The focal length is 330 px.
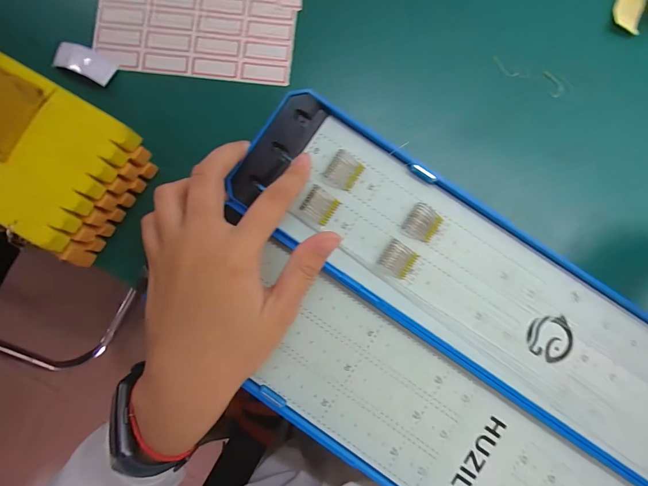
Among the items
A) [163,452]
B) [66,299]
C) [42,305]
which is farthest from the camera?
[66,299]

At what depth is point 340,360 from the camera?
20.4 centimetres

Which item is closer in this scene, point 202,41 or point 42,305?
point 202,41

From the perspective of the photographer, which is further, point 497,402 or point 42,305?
point 42,305

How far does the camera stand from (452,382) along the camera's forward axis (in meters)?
0.20

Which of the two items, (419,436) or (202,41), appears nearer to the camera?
(419,436)

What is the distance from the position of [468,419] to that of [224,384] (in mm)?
149

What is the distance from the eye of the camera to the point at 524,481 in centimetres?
19.9

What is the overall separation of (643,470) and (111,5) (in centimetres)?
46.0

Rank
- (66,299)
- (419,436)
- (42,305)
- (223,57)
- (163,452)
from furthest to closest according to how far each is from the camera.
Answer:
(66,299), (42,305), (223,57), (419,436), (163,452)

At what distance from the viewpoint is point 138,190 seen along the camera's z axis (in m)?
0.21

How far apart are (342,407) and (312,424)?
2.0 centimetres

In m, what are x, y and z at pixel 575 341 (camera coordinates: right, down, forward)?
(0.159, 0.062, 0.207)

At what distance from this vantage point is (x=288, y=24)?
0.23 metres

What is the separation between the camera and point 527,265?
0.21 m

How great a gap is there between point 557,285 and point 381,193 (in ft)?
0.42

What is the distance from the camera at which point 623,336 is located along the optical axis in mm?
206

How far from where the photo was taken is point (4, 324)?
65.7 centimetres

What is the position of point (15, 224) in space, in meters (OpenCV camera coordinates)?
(-0.162, -0.010, 0.172)

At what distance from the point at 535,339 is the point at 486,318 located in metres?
0.03

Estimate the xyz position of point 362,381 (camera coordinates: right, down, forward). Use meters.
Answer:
(0.024, 0.086, 0.204)

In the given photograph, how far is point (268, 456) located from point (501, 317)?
258mm

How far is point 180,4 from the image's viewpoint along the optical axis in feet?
0.74
